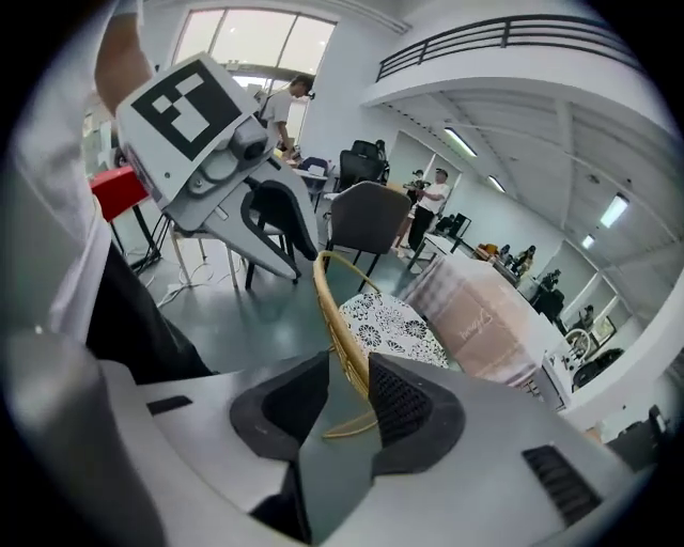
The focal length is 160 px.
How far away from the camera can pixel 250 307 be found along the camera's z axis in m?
0.900

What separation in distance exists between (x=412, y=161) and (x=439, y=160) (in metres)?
1.068

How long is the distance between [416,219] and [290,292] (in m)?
2.597

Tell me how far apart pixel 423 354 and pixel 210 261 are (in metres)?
1.492

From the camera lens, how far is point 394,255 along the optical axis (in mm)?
2079

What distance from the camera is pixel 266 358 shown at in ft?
2.359

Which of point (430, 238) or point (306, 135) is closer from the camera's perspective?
point (430, 238)

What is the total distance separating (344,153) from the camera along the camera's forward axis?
1540mm

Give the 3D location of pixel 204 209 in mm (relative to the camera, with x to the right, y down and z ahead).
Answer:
(-102, -47, 91)

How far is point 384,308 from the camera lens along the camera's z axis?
0.553 m

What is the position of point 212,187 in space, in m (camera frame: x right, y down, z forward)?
(-0.097, -0.064, 0.089)

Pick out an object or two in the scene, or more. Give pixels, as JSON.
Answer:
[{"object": "rail", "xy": [333, 303]}]

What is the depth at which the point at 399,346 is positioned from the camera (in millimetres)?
473

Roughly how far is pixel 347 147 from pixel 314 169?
2661 mm

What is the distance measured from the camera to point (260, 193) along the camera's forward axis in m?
0.138

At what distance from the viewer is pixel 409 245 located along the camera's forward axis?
3.004m

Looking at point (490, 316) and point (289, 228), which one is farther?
point (490, 316)

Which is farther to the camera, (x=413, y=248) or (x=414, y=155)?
(x=414, y=155)
